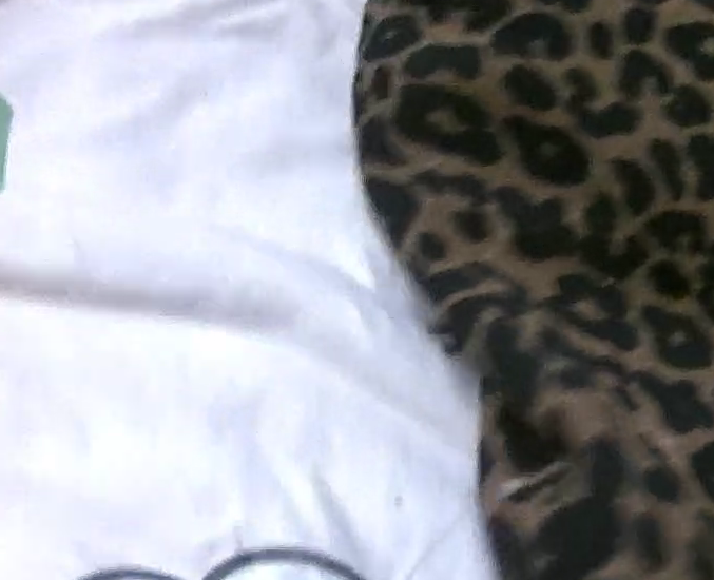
The surface at (140, 518) or the surface at (652, 369): which one is farther away from the camera? -> the surface at (652, 369)
The surface at (146, 19) or the surface at (56, 327): which one is farther away from the camera? -> the surface at (146, 19)
What distance separates the surface at (245, 252) from the camera? No need to be exact. Write numbers in words. -> two hundred sixty millimetres
What's the camera's distance to the surface at (490, 92)? No need to be exact. Write numbers in words. -> two hundred eighty-five millimetres
Based on this photo, what's the distance between the surface at (490, 92) and the surface at (205, 157)? No need to be exact. Write numbers in words. -> one hundred seven millimetres
camera to the surface at (205, 157) distance pls
No need to be exact. Write numbers in words. -> two hundred seventy-three millimetres
